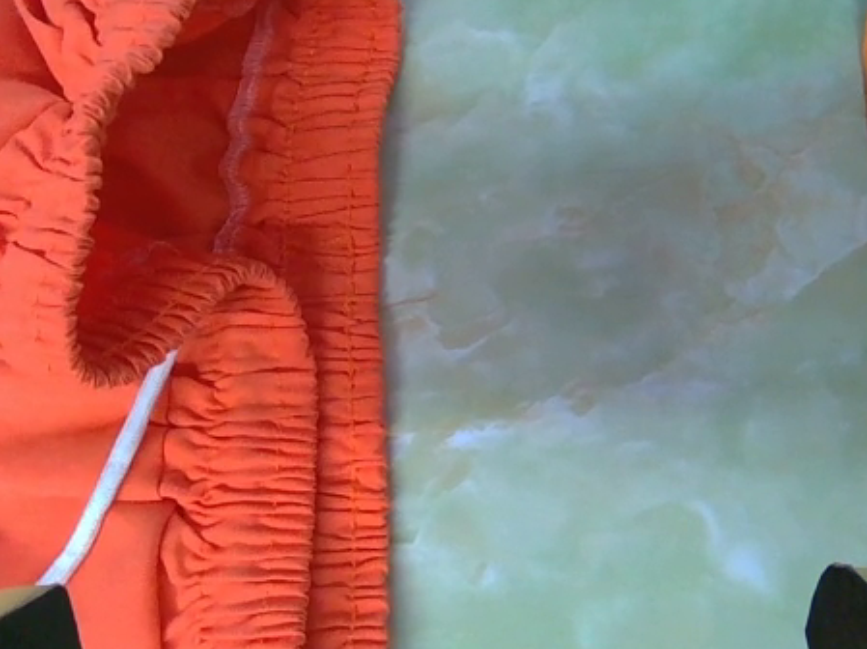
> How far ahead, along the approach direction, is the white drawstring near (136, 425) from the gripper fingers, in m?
0.092 metres along the approach axis.
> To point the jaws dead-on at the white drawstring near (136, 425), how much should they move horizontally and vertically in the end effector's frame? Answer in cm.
Move 7.6 centimetres to the left and 3.2 centimetres down.
